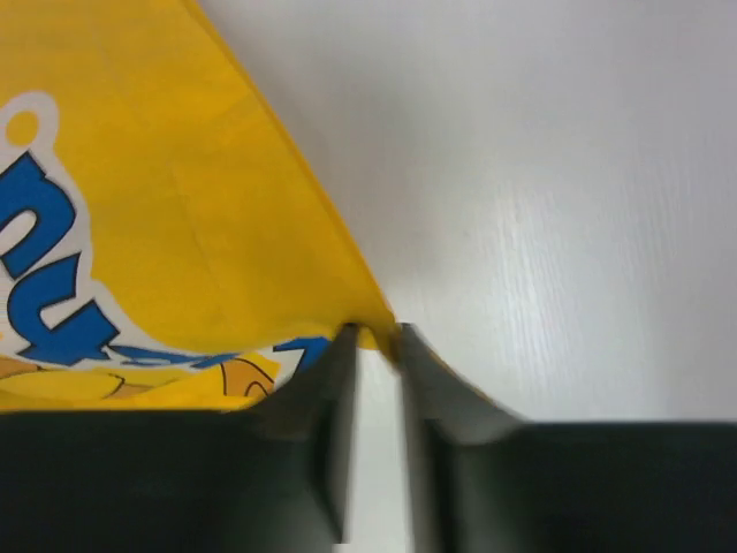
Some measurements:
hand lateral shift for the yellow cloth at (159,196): 4.1 inches to the left
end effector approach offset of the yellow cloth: 3.3 inches
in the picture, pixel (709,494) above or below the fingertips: below
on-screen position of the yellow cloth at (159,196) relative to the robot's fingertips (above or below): above
